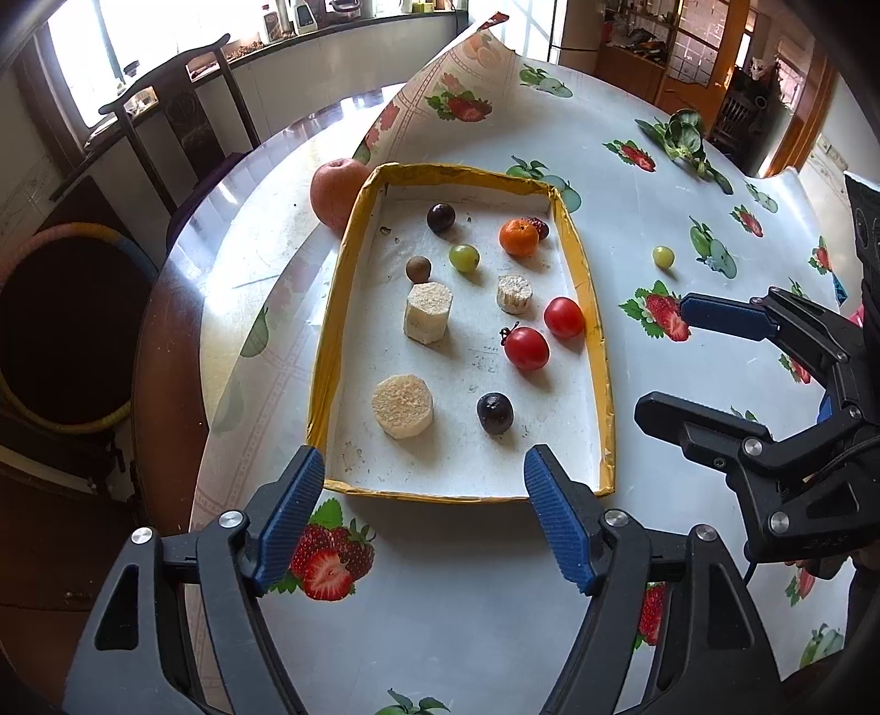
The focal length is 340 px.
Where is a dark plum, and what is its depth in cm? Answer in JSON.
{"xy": [494, 412], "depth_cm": 21.1}
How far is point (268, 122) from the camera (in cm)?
92.7
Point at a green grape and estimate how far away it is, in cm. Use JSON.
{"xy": [464, 257], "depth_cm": 27.5}
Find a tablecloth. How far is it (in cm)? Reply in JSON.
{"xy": [467, 605], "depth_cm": 17.8}
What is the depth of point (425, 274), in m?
0.273
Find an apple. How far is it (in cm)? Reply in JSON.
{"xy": [336, 192], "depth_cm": 28.3}
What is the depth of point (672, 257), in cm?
28.2
